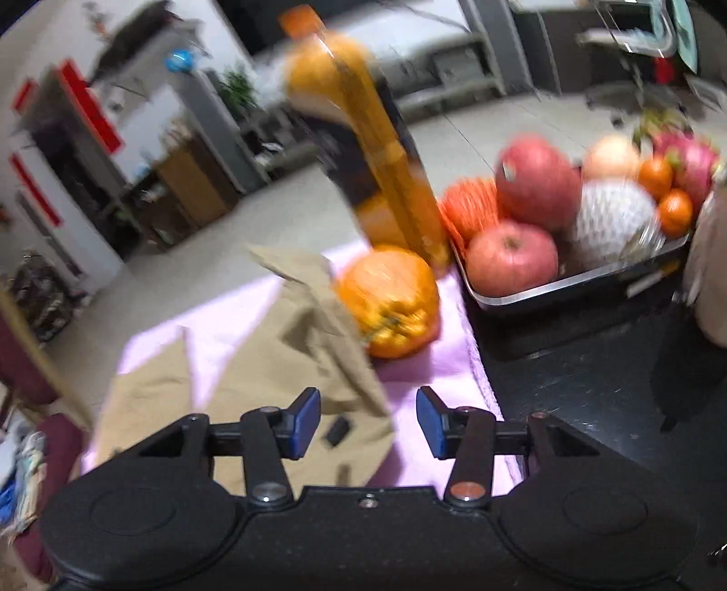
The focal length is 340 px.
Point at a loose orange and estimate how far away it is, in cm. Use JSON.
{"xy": [391, 300], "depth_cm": 24.1}
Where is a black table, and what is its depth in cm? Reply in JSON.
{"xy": [591, 387], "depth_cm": 22.2}
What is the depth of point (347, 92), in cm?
20.4
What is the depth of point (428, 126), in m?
1.750
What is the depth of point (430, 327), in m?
0.249
